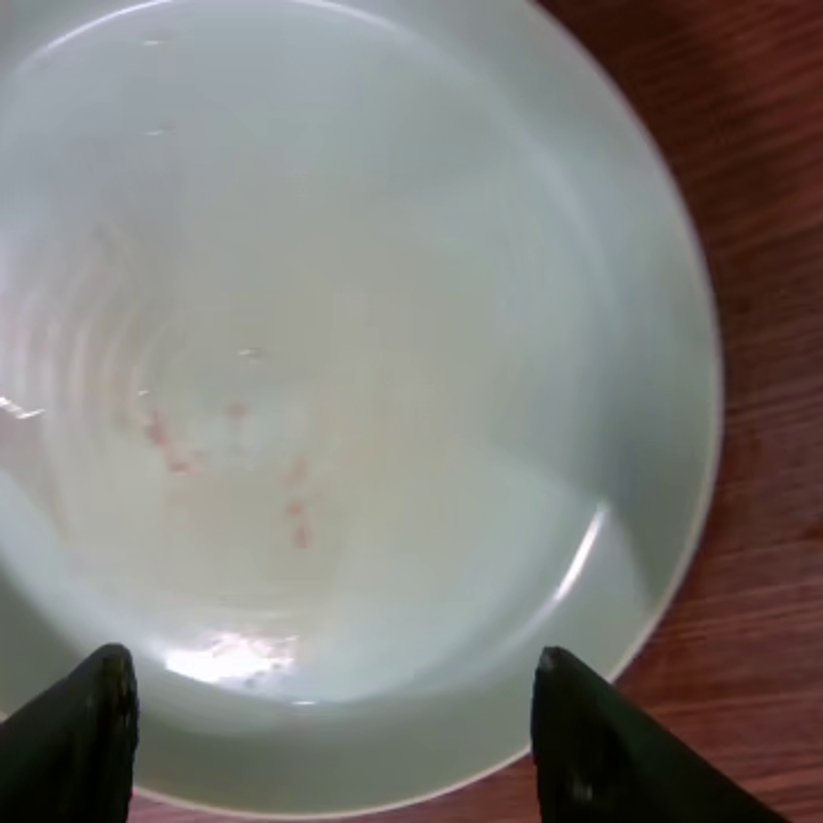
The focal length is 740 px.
[INFO] the plate at (257,364) camera distance: 16 cm.
[INFO] Wrist image vertical direction from the gripper's centerline for the plate at (257,364): Up.
